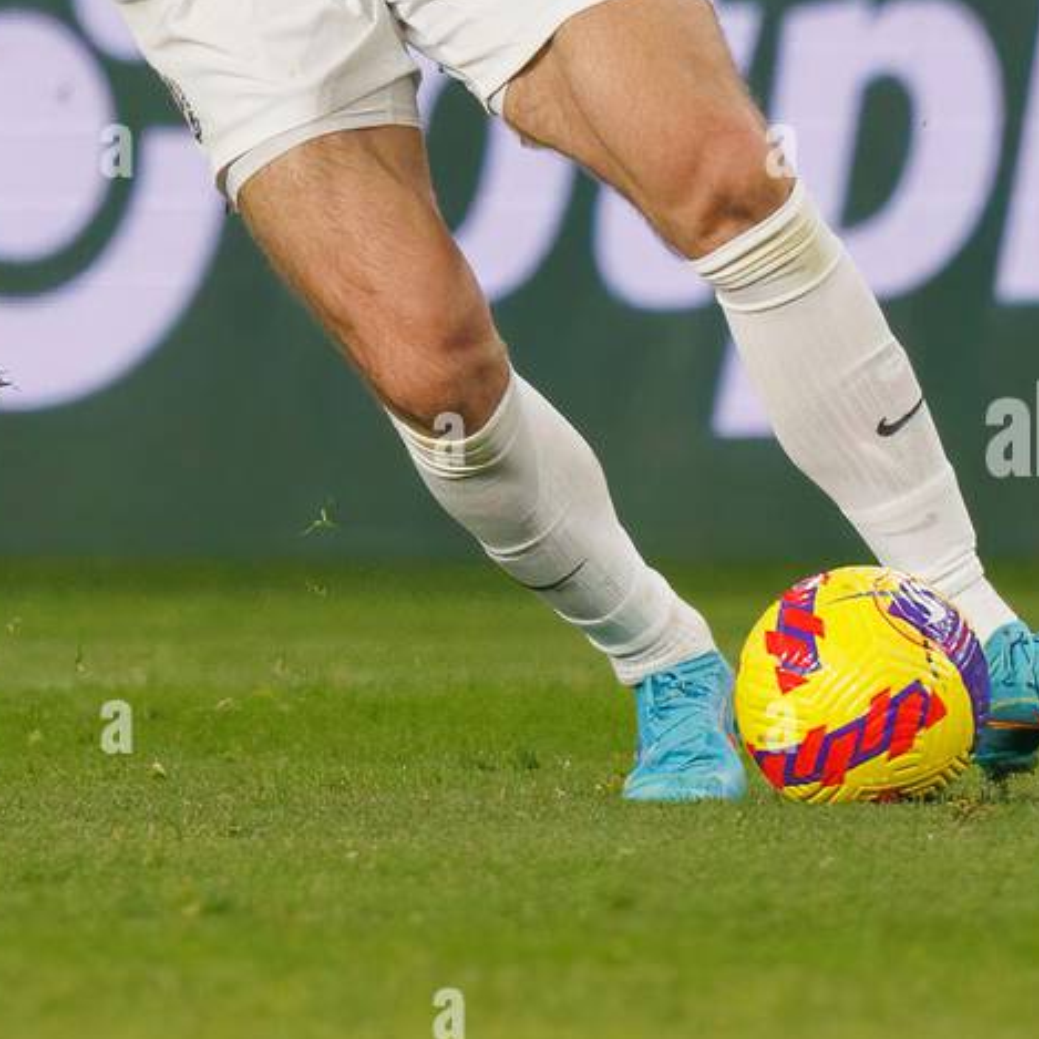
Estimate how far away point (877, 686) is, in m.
5.859
